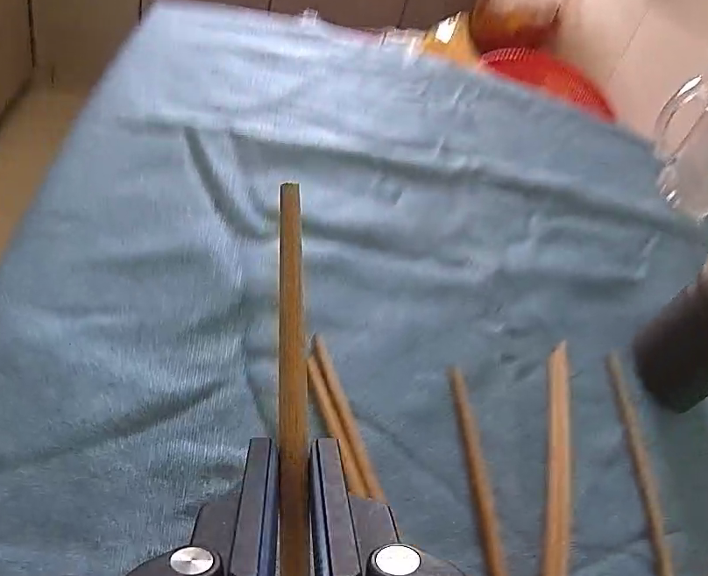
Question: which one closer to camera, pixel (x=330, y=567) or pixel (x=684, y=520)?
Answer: Pixel (x=330, y=567).

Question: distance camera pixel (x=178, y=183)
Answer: 32.9 centimeters.

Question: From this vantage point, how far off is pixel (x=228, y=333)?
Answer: 27.3 centimeters.

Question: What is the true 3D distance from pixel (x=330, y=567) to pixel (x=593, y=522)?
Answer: 25.8 centimeters.

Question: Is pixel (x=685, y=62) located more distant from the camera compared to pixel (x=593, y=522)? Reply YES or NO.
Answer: YES.

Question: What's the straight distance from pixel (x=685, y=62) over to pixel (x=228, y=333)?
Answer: 92.5 centimeters.

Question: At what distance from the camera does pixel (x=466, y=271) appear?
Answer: 35.6 centimeters.

